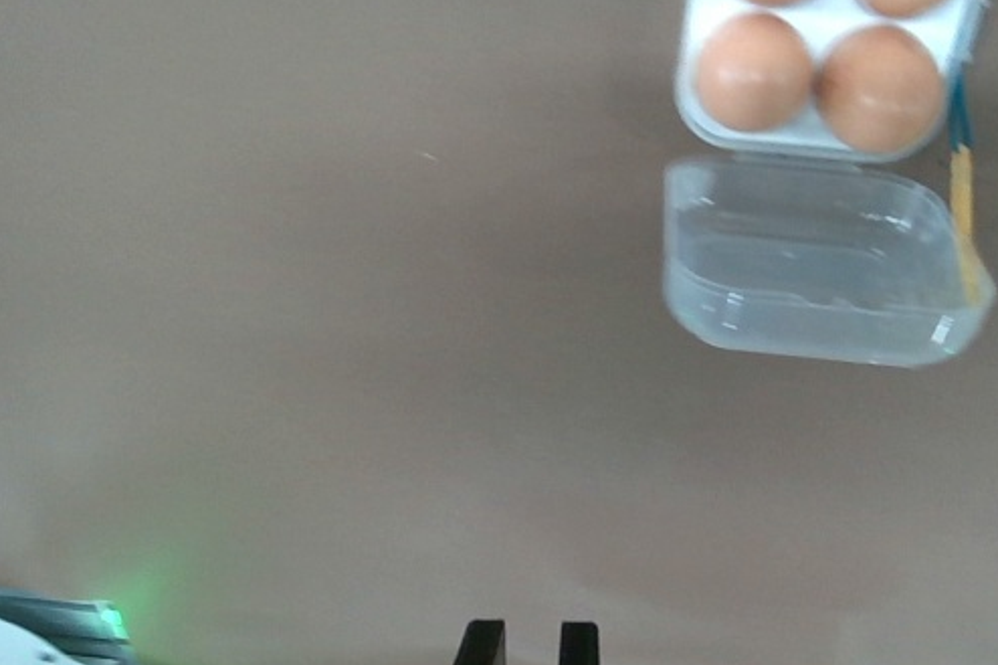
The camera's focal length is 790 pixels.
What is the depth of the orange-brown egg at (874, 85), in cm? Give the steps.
Real span ≈ 4.5 cm
Opposite edges: (835, 46), (924, 135)
Span in pixels = √((924 − 835)² + (135 − 46)²) = 126 px
Depth = focal length × real span / span in pixels = 790 × 4.5 / 126 = 28.2 cm
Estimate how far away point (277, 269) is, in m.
0.395
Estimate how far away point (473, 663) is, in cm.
14.2
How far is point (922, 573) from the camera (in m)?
0.470
